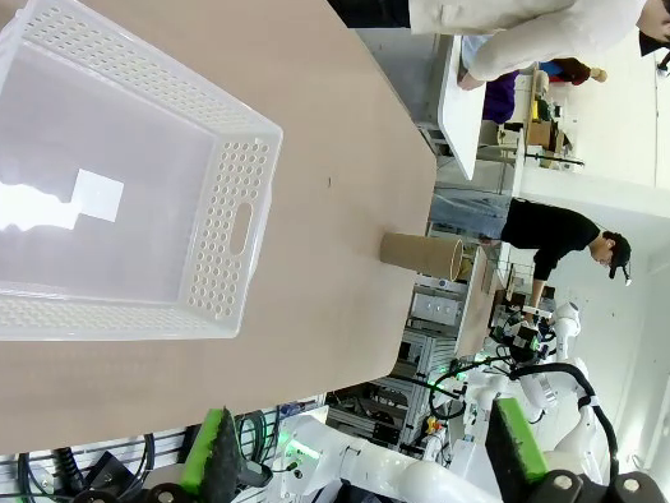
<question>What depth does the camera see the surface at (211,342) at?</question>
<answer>523 mm</answer>
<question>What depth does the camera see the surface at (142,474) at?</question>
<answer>598 mm</answer>
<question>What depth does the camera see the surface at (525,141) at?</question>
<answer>3346 mm</answer>
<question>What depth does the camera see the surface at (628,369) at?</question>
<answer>3630 mm</answer>
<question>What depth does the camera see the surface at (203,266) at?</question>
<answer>466 mm</answer>
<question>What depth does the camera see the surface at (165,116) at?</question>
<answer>407 mm</answer>
